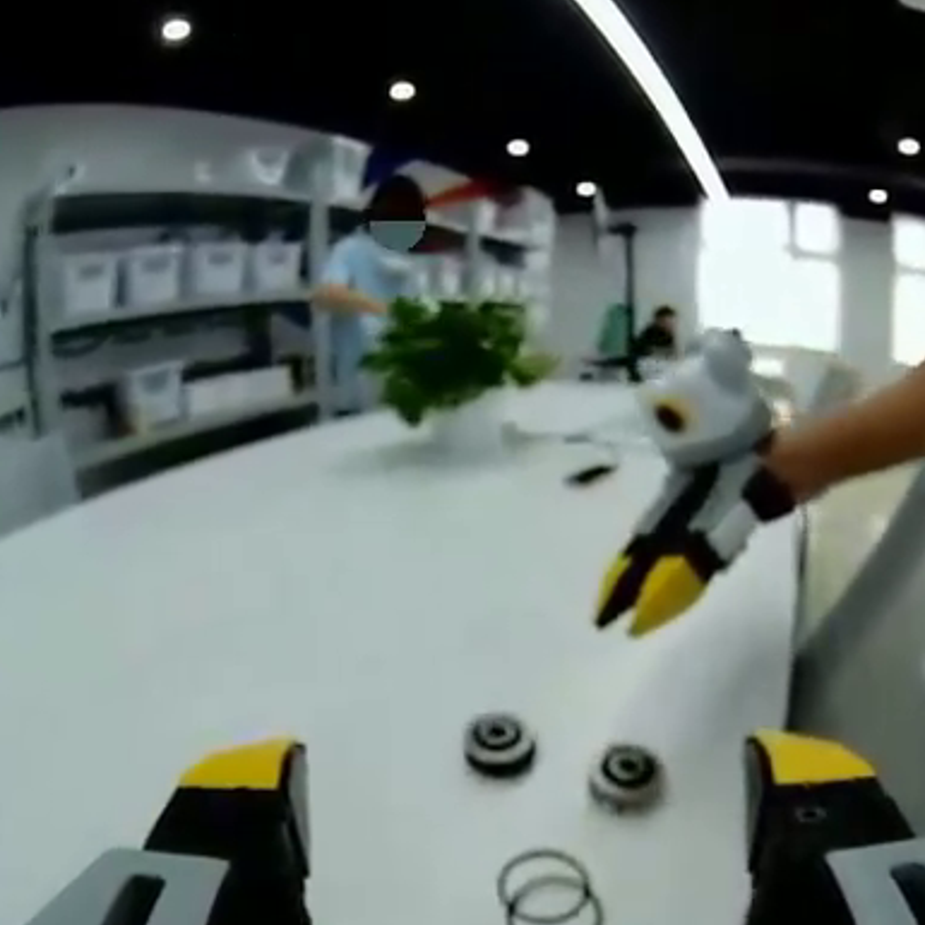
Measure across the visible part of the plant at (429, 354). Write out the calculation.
Actual size: about 28.4 cm
Endpoints: (376, 373), (521, 322)
Apparent size = sqrt((521 - 376)^2 + (373 - 322)^2) = 154 px
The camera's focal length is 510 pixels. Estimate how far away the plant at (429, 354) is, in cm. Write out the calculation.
Distance from the camera = focal length * actual size / apparent size = 510 * 28.4 / 154 = 94.1 cm
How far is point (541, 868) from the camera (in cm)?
21.0
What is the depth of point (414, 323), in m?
0.905
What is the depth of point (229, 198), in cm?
181.3
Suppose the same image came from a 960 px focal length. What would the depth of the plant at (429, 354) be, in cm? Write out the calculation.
Distance from the camera = focal length * actual size / apparent size = 960 * 28.4 / 154 = 177.0 cm
